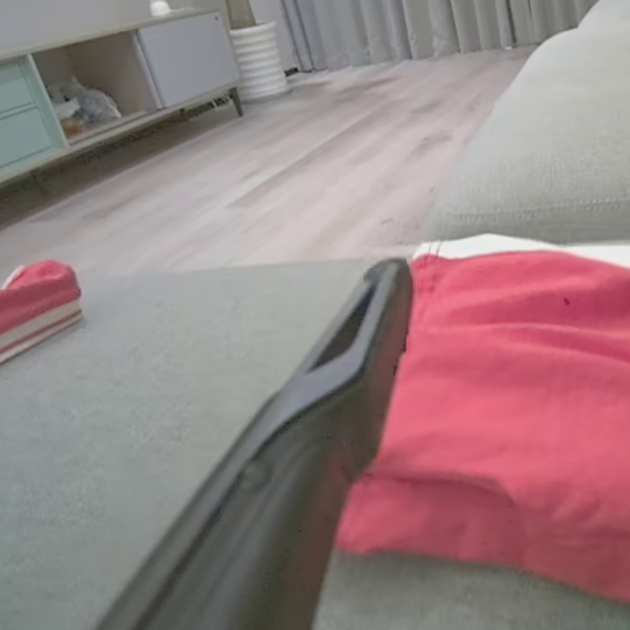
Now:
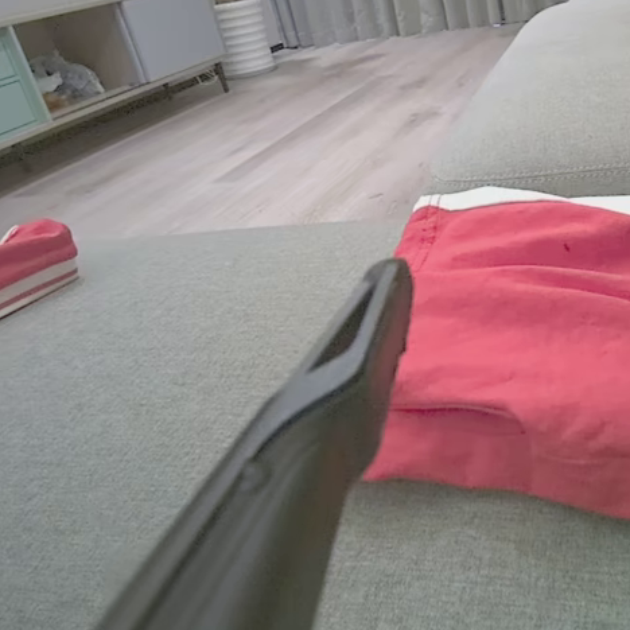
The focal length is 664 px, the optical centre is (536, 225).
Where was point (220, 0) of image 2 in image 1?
[235, 26]
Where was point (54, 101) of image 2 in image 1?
[71, 127]
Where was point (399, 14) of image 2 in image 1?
[411, 37]
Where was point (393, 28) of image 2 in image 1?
[406, 52]
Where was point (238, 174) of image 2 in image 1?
[251, 199]
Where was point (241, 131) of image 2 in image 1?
[254, 155]
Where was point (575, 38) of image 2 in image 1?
[583, 66]
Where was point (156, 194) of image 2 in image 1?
[170, 219]
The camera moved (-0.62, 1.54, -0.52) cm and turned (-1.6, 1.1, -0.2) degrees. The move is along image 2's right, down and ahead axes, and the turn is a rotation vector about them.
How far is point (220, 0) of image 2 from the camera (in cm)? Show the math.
Match in image 1: (235, 26)
Lens distortion: small
With the camera's turn undone = (235, 26) rotated by (1.6, -1.1, 0.2) degrees = (217, 3)
Parallax in x = 217 - 220 = -3 px, too small to triangulate
Depth ≈ 321.1 cm
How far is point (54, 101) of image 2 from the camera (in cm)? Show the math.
Match in image 1: (71, 127)
Lens distortion: too large to triangulate
Depth ≈ 231.7 cm
